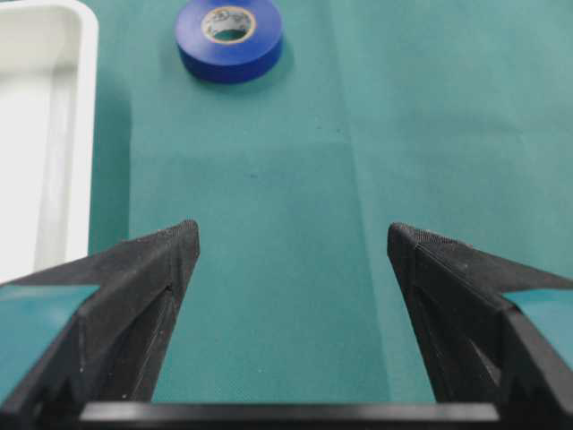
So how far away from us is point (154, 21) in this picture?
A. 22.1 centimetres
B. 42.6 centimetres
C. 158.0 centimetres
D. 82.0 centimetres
B
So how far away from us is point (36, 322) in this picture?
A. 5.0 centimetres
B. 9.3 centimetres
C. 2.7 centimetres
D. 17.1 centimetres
B
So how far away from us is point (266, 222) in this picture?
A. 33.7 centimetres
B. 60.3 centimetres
A
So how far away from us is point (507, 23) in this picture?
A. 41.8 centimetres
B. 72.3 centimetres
A
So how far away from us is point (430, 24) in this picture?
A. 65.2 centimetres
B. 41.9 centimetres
B
